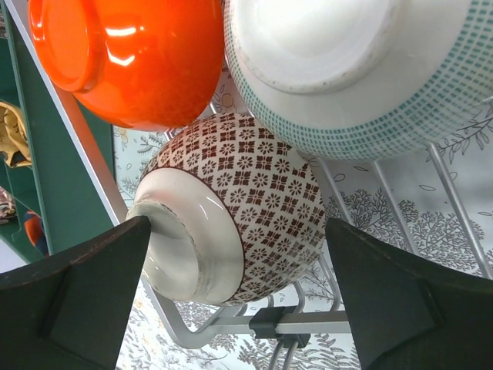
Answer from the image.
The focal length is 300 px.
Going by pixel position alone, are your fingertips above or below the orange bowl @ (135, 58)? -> Below
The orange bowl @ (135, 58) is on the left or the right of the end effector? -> Left
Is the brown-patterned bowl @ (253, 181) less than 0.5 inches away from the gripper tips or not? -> No
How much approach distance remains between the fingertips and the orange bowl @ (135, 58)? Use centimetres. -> 5.3 centimetres
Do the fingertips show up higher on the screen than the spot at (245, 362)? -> Yes
